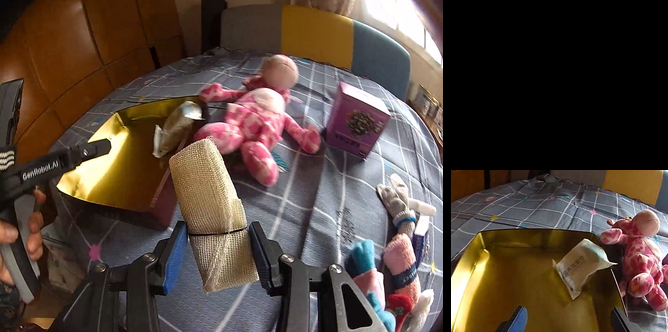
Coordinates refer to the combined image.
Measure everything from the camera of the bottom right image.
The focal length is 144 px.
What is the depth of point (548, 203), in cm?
51.2
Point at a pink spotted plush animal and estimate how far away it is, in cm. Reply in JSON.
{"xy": [641, 256], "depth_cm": 24.2}
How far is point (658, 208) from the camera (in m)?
0.771
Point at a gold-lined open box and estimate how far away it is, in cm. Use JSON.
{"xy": [460, 275], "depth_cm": 21.2}
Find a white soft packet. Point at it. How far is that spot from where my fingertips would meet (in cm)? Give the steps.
Where the fingertips would meet: at (567, 307), depth: about 13.1 cm
White soft packet: at (581, 266), depth: about 25.6 cm
Ahead = object depth - fingertip depth = 25.6 - 13.1 = 12.5 cm
Right of the fingertips: about 2.4 cm
Down from the fingertips: about -4.2 cm
Straight-line distance = sqrt(ahead^2 + right^2 + down^2) = sqrt(12.5^2 + 2.4^2 + (-4.2)^2) = 13.4 cm
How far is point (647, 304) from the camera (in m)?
0.269
